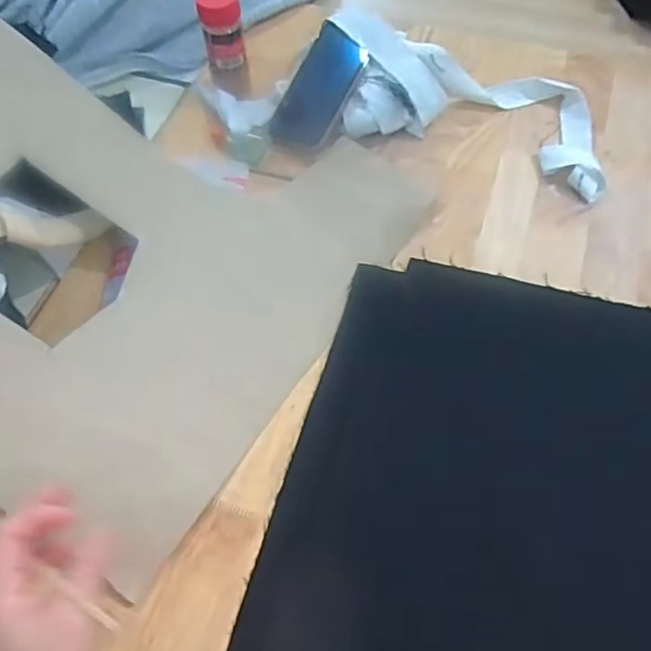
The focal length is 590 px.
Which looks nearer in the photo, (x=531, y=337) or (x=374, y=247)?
(x=531, y=337)

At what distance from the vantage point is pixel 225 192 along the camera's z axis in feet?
1.870

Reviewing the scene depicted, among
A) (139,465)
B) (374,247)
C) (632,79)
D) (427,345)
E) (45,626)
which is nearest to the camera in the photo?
(45,626)

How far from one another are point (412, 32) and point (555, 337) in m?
0.421

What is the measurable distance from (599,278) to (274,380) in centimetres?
30.0

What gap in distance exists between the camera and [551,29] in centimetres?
70.3

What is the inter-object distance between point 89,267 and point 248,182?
17.1 centimetres

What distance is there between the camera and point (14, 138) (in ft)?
1.664

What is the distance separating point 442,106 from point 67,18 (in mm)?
415

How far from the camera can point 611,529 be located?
1.365 ft

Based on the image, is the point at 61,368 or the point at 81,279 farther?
the point at 81,279

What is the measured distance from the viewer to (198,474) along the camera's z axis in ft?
1.459

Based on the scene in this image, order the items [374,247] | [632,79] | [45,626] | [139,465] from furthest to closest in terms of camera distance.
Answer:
1. [632,79]
2. [374,247]
3. [139,465]
4. [45,626]

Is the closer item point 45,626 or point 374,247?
point 45,626

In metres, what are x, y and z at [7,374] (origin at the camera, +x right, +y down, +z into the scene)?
(-0.231, 0.035, 0.429)

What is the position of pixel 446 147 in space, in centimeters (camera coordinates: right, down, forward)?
(12.4, -18.2, 60.5)

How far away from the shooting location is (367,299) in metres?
0.520

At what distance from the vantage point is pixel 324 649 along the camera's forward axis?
1.278ft

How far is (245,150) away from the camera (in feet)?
1.981

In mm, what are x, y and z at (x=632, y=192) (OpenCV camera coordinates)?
(298, -129, 573)

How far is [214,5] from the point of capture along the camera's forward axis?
563 mm

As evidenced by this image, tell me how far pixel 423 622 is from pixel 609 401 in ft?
0.711

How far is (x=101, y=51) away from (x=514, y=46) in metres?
0.470
